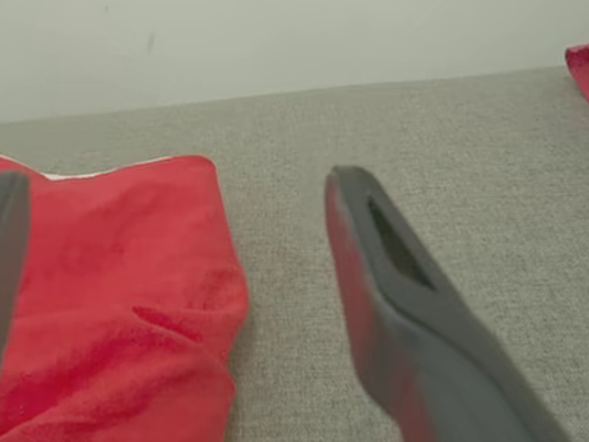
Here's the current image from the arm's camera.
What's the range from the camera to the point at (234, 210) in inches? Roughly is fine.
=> 14 inches
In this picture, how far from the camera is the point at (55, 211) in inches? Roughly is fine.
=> 11 inches
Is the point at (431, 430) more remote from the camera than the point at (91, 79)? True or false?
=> False
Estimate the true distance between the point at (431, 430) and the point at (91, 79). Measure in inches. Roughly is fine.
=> 25 inches
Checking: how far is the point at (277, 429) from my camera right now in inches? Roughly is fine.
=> 10 inches
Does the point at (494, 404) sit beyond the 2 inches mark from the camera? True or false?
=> True
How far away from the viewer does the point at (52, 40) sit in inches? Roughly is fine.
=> 25 inches
